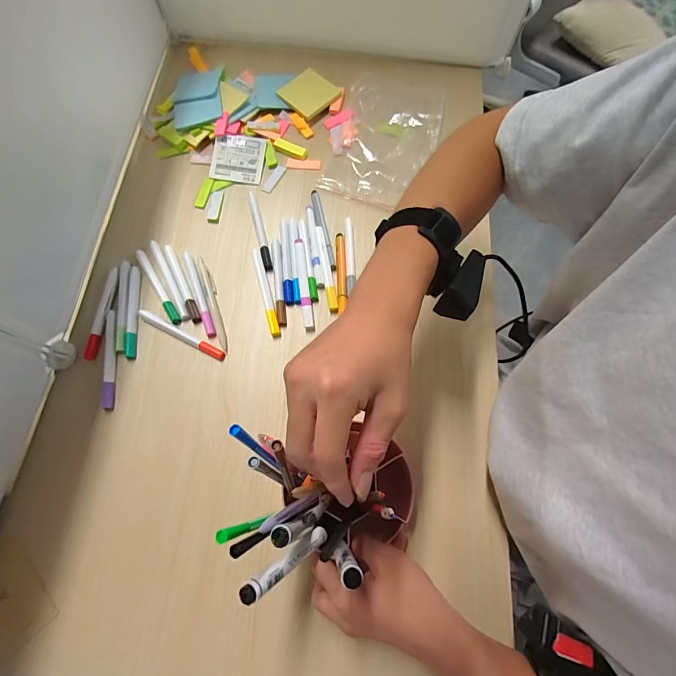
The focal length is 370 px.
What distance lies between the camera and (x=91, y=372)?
1.556ft

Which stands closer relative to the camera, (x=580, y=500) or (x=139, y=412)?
(x=580, y=500)

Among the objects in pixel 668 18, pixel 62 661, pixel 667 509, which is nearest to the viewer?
pixel 667 509

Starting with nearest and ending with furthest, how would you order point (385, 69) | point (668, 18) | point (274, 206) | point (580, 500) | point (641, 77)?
point (641, 77) → point (580, 500) → point (274, 206) → point (385, 69) → point (668, 18)

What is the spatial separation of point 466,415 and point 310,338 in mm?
221

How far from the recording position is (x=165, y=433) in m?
0.45

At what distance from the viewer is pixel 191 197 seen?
55.8 centimetres

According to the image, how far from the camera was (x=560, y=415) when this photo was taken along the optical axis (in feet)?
1.08

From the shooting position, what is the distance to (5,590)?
39.8 cm

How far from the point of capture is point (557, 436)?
330 mm

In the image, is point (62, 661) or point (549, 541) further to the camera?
point (62, 661)

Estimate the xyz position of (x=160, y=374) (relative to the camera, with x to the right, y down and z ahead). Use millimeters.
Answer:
(-222, 46, 469)

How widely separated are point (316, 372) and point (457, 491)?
0.30 metres

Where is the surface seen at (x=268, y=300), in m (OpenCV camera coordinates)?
(-0.091, -0.049, 0.494)

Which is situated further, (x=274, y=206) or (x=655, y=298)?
(x=274, y=206)

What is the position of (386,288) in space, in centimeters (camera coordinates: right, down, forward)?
(3.6, -3.7, 28.0)

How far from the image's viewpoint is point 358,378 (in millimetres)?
228

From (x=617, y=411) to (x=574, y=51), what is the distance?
121.7 cm

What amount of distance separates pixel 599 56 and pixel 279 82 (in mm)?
982

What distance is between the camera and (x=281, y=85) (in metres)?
0.62

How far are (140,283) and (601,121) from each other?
0.52m

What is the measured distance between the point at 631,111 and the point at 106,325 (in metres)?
0.56

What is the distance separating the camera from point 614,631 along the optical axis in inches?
11.21
